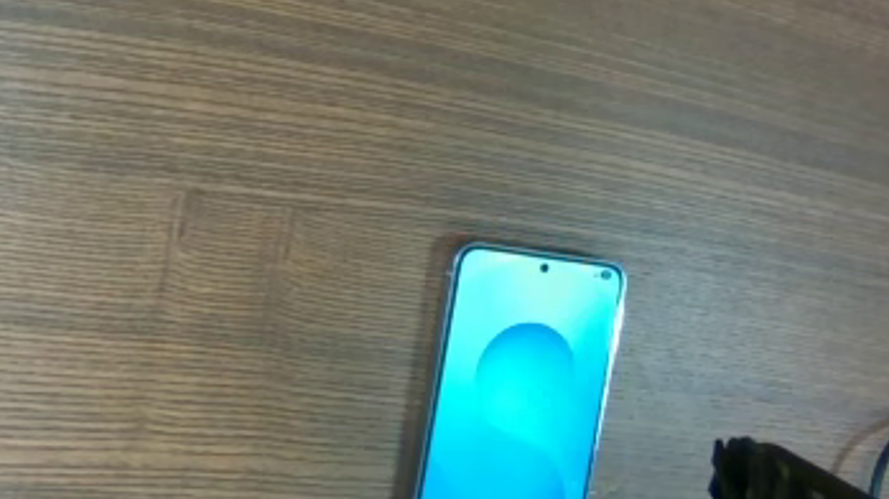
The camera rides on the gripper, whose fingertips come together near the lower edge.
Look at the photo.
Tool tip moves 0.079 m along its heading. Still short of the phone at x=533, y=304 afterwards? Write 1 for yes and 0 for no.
1
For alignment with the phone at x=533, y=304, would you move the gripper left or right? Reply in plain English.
Relative to the gripper, the phone at x=533, y=304 is on the right.
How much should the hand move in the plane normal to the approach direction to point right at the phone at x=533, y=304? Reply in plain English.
The in-plane displacement from the gripper axis to the phone at x=533, y=304 amounts to 0.069 m to the right and 0.099 m down.
